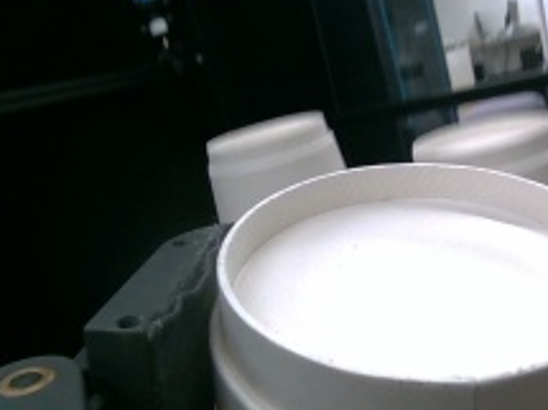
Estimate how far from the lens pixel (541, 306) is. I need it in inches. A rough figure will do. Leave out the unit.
3

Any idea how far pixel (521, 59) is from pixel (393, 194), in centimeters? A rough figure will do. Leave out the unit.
557

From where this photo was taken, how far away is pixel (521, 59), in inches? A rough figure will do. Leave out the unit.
197

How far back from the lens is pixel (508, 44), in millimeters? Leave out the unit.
5035

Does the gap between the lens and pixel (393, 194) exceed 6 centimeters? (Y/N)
Y

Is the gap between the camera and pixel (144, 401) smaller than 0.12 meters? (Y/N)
Y

